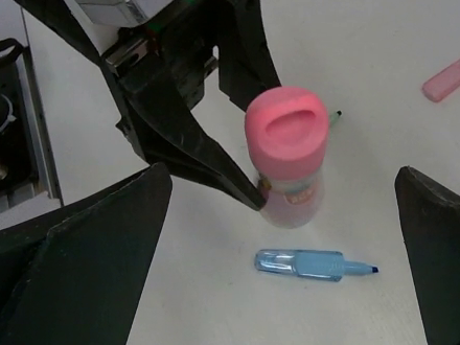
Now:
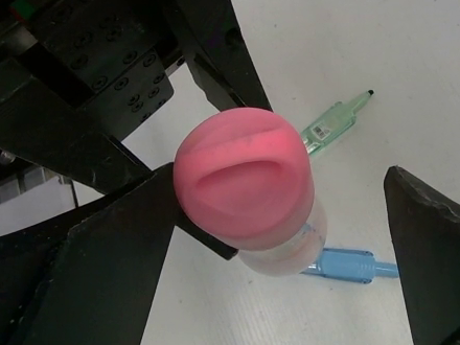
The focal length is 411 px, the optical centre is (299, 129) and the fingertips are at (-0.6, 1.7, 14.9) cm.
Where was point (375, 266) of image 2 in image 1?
[345, 264]
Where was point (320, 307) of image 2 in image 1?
[295, 304]
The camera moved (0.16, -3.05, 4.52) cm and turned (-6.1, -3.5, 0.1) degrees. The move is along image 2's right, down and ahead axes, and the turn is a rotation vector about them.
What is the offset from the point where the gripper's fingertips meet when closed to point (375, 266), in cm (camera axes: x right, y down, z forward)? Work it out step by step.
In image 1: (345, 264)
Lens distortion: small
Corrected for the turn = (345, 264) rotated by (6.1, 3.5, -0.1) degrees = (369, 218)
Shift in y = 218 - 266 = -48 px
Pixels from centre = 218 - 129 = 89 px
Depth = (focal length * move down - pixels from centre * move ahead) / shift = (411 * (-3.05) - 89 * 4.52) / (-48) = (-1253.55 - 402.28) / (-48) = -1655.83 / (-48) = 34.5 cm
Right of the camera = (x - centre x) * depth / focal length = (375 - 299) * 34.5 / 411 = 6.4 cm
Down from the camera = (y - centre y) * depth / focal length = (266 - 129) * 34.5 / 411 = 11.5 cm
Offset = (right, down, depth) - fingertips = (6.4, 11.5, 34.5) - (-0.6, 1.7, 14.9) = (7.0, 9.8, 19.6) cm
Would the fingertips close on that exact spot? no
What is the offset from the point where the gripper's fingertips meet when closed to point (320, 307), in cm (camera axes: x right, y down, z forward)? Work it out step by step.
In image 1: (295, 304)
Lens distortion: small
Corrected for the turn = (295, 304) rotated by (6.1, 3.5, -0.1) degrees = (320, 255)
Shift in y = 255 - 307 = -52 px
Pixels from centre = 255 - 129 = 126 px
Depth = (focal length * move down - pixels from centre * move ahead) / shift = (411 * (-3.05) - 126 * 4.52) / (-52) = (-1253.55 - 569.52) / (-52) = -1823.07 / (-52) = 35.1 cm
Right of the camera = (x - centre x) * depth / focal length = (320 - 299) * 35.1 / 411 = 1.8 cm
Down from the camera = (y - centre y) * depth / focal length = (307 - 129) * 35.1 / 411 = 15.2 cm
Offset = (right, down, depth) - fingertips = (1.8, 15.2, 35.1) - (-0.6, 1.7, 14.9) = (2.4, 13.5, 20.2) cm
Would the fingertips close on that exact spot? no
